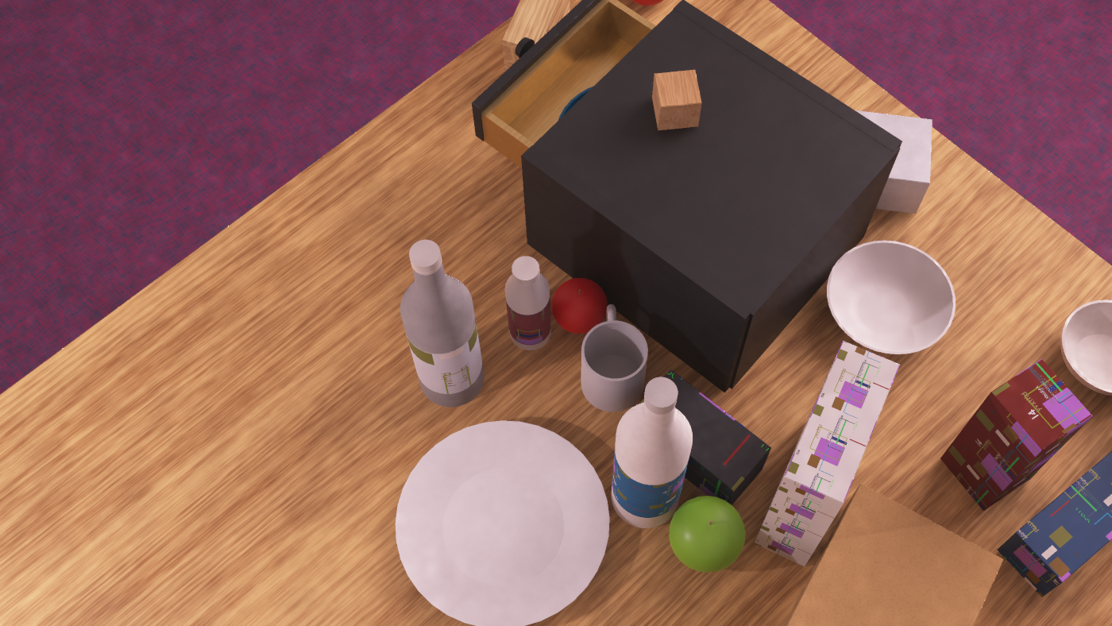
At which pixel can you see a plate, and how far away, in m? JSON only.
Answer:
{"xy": [502, 524], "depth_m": 1.405}

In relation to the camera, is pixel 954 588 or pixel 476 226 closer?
pixel 954 588

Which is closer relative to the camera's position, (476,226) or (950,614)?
(950,614)

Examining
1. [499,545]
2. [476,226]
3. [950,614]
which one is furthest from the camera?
[476,226]

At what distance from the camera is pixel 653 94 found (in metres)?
1.409

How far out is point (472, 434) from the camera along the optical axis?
1435 millimetres

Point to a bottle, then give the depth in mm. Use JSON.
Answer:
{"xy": [442, 330], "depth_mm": 1299}

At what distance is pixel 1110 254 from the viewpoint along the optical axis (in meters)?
2.606

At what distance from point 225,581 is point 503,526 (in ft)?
1.017

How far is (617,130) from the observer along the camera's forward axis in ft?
4.605

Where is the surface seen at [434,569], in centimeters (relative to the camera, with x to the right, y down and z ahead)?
(-13.2, 27.9, 137.5)

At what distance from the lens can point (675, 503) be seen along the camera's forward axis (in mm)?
1371

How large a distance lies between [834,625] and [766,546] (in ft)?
0.472

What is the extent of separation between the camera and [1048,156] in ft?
8.901

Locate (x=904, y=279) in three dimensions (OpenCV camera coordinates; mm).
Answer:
(420, -41, 1527)

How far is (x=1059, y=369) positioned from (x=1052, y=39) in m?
1.618

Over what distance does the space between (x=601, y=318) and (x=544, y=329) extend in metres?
0.069

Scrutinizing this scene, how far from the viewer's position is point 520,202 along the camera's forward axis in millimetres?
1593

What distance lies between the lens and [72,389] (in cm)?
148.8
